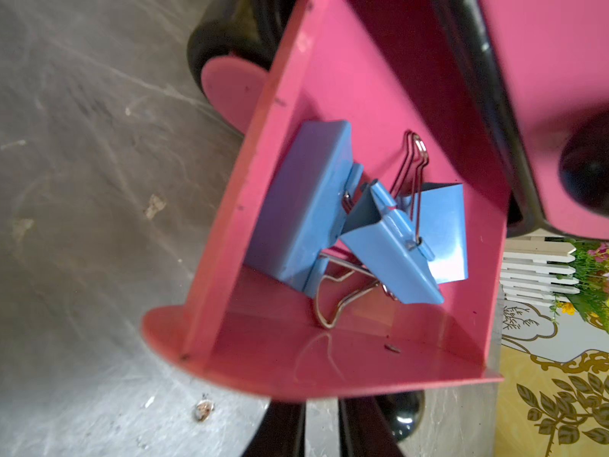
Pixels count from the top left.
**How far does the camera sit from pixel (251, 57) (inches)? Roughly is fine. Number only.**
4

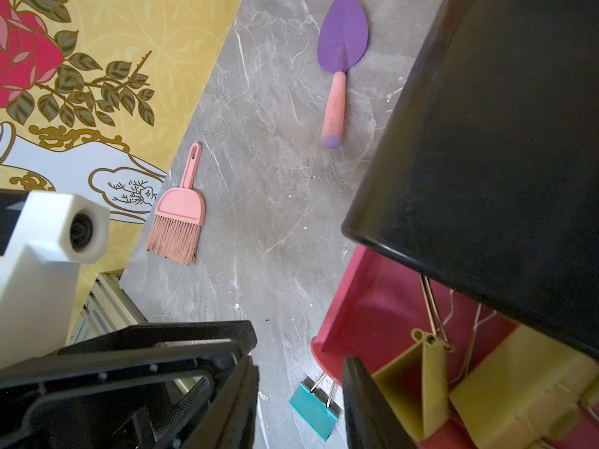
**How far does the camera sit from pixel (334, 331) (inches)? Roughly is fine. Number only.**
5

